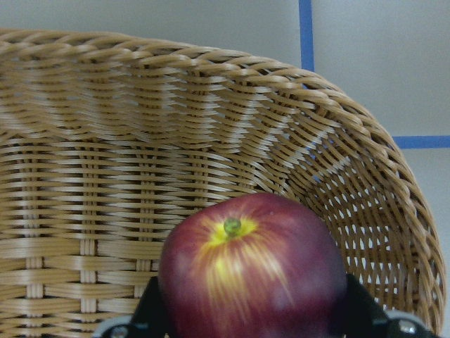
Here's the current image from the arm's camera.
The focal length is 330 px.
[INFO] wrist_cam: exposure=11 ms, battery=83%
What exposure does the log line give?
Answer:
11 ms
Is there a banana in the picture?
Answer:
No, there is no banana in view.
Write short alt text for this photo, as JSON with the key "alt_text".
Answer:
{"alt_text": "A dark red apple with a yellow patch at its top, in a gripper over a woven wicker basket, with blue lines on the pale surface behind"}
Under 3 centimetres from my fingertips to the dark red apple seen at (253, 278)? (yes/no)
Answer:
No
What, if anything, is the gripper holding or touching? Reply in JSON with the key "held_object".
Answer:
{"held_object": "dark red apple"}
